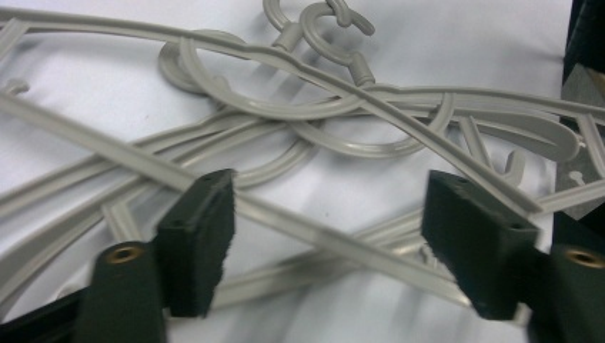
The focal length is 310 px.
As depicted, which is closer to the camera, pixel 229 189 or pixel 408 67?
pixel 229 189

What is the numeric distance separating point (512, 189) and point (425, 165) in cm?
5.2

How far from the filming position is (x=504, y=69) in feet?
0.903

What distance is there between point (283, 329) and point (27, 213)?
143 millimetres

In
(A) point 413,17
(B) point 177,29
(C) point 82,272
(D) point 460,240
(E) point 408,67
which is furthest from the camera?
(A) point 413,17

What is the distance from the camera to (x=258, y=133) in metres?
0.201

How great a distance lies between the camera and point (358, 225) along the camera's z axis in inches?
7.19

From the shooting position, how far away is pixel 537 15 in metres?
0.326

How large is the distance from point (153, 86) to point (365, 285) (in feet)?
0.607

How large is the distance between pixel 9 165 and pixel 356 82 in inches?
8.25

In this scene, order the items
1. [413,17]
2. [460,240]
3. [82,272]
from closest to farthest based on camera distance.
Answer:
1. [460,240]
2. [82,272]
3. [413,17]

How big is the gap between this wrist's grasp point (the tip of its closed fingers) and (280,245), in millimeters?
68

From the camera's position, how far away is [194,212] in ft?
0.240

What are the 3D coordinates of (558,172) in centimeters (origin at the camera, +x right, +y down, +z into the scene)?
(18.5, 0.0, 22.2)

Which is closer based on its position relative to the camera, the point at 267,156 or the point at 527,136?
the point at 267,156

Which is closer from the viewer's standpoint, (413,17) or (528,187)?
(528,187)

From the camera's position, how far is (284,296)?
0.156 metres

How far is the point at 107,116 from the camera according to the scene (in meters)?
0.193

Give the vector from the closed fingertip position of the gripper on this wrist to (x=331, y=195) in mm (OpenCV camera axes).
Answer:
(8, 7, 76)

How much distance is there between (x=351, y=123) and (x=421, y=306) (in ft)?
0.404

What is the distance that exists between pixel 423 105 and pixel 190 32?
17.4 centimetres

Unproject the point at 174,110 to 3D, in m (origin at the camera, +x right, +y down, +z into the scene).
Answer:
(-0.084, -0.040, 0.202)

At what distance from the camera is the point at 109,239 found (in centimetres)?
15.7

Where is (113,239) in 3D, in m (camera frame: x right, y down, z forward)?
(-0.096, 0.034, 0.155)

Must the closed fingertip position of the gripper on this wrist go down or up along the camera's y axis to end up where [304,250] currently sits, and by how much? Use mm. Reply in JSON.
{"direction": "down", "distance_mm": 36}

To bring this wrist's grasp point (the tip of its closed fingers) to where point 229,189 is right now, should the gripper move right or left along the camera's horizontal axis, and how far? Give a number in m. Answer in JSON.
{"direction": "left", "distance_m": 0.032}

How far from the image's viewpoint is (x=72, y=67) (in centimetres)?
20.7
